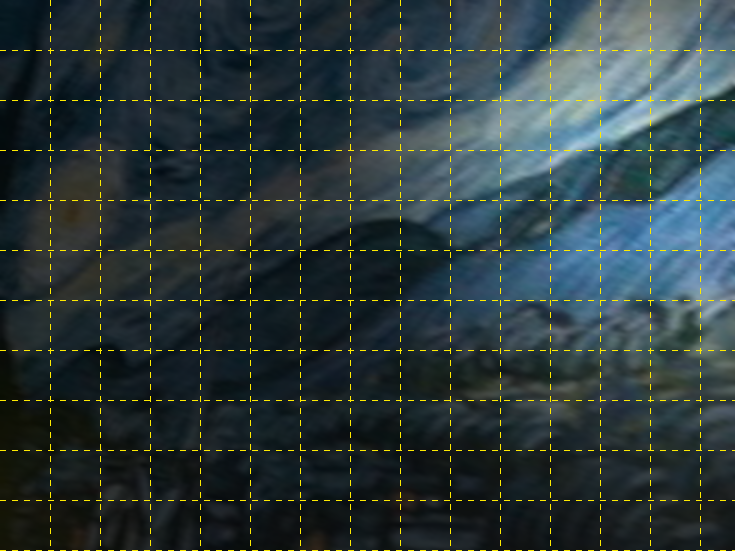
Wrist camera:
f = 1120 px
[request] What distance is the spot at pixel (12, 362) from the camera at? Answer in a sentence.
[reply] The spot at pixel (12, 362) appears at a camera distance of 14.5 centimetres.
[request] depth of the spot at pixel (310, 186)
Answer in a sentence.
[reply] The camera sees the spot at pixel (310, 186) at a depth of 12.0 centimetres.
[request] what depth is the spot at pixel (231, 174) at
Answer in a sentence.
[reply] Looking through the camera, the spot at pixel (231, 174) is about 13.0 centimetres away.
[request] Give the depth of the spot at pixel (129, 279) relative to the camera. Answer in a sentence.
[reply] Relative to the camera, the spot at pixel (129, 279) sits at a depth of 13.5 centimetres.
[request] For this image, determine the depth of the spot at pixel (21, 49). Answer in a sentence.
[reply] From the lens, the spot at pixel (21, 49) is about 18.7 centimetres away.
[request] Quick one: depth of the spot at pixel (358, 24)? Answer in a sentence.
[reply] The photo places the spot at pixel (358, 24) at a depth of 12.7 centimetres.
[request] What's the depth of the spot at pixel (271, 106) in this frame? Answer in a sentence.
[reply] From where the picture was taken, the spot at pixel (271, 106) is about 13.1 centimetres away.
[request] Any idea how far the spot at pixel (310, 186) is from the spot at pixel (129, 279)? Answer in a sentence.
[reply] The actual distance between the spot at pixel (310, 186) and the spot at pixel (129, 279) is close to 2.9 centimetres.
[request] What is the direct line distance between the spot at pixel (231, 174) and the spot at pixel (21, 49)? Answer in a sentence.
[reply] A straight line from the spot at pixel (231, 174) to the spot at pixel (21, 49) would be 7.5 centimetres long.
